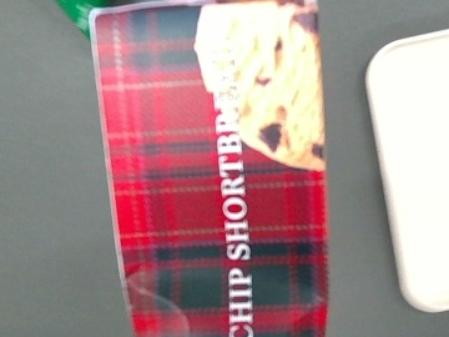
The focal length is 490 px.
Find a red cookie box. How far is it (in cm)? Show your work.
Position in the image: (227, 275)
Endpoints: (118, 254), (327, 240)
Size in pixels = √((327 - 118)² + (254 - 240)²) = 209 px
True size ≈ 3.5 cm
Depth = focal length · true size / size in pixels = 490 · 3.5 / 209 = 8.2 cm
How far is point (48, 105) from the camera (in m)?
0.474
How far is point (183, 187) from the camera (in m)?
0.080
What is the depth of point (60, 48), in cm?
46.3
